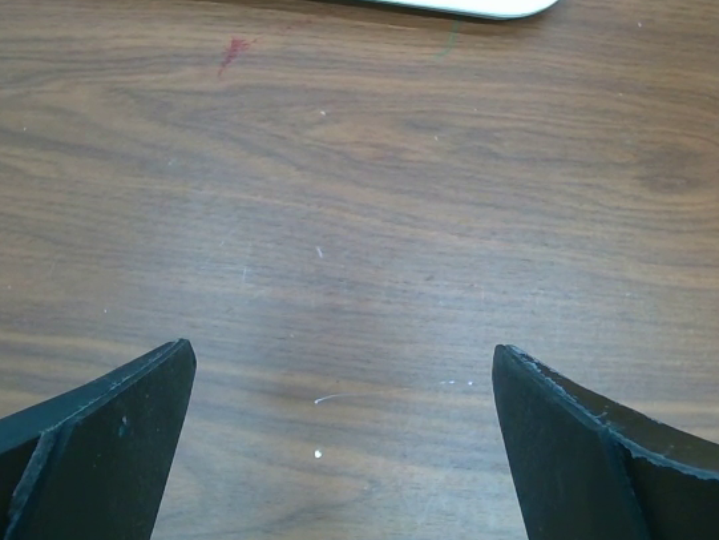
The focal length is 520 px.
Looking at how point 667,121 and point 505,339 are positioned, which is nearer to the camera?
point 505,339

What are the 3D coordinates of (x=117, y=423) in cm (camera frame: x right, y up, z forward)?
(-4.8, -3.0, 10.2)

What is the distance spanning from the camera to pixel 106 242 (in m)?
0.273

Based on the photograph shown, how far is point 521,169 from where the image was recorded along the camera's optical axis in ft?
0.950

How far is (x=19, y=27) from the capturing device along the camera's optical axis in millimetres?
290

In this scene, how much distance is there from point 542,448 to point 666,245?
0.229 metres

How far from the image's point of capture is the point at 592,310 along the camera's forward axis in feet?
0.911

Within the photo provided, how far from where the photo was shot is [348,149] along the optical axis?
0.941 ft

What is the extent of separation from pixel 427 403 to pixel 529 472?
0.499 ft

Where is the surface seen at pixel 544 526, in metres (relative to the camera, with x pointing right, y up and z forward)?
(0.039, -0.053, 0.106)

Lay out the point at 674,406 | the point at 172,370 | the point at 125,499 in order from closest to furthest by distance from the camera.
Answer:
the point at 125,499, the point at 172,370, the point at 674,406

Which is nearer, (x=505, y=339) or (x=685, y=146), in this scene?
(x=505, y=339)

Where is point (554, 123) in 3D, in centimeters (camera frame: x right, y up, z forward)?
(11.3, 8.5, 29.5)

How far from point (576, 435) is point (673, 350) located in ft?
0.746

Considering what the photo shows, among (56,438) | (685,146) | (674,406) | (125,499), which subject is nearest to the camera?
(56,438)

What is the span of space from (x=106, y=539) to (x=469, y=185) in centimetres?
23.8

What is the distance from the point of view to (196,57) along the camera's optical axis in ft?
0.958

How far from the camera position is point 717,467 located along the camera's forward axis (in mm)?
65

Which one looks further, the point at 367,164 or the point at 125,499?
the point at 367,164

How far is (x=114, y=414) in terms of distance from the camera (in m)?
0.101

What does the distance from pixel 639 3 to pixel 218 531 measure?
1.252 ft

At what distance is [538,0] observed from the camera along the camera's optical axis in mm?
295

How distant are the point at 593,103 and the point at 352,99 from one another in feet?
0.461
